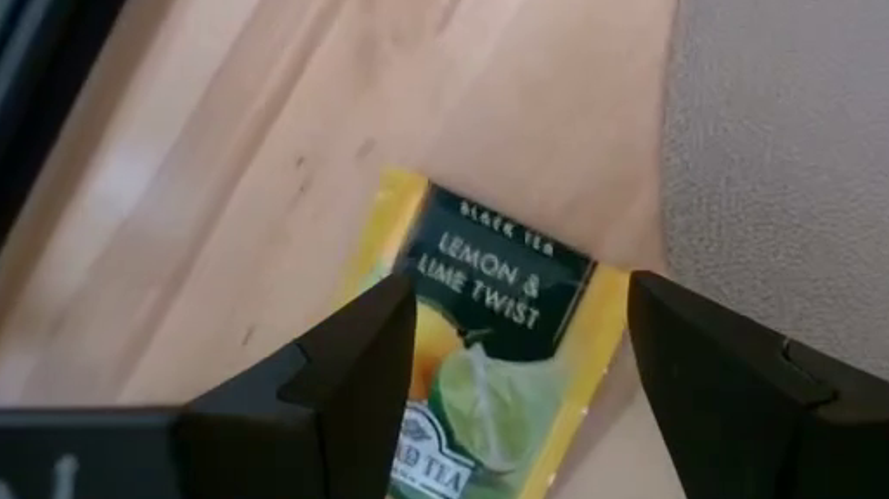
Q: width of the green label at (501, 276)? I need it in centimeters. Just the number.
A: 2.7
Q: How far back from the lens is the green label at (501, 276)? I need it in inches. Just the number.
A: 4.7
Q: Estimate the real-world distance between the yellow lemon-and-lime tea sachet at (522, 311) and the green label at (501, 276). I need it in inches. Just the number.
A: 0.3
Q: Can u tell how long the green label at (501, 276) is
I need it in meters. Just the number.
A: 0.039
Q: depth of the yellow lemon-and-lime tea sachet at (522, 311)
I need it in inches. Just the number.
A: 4.6
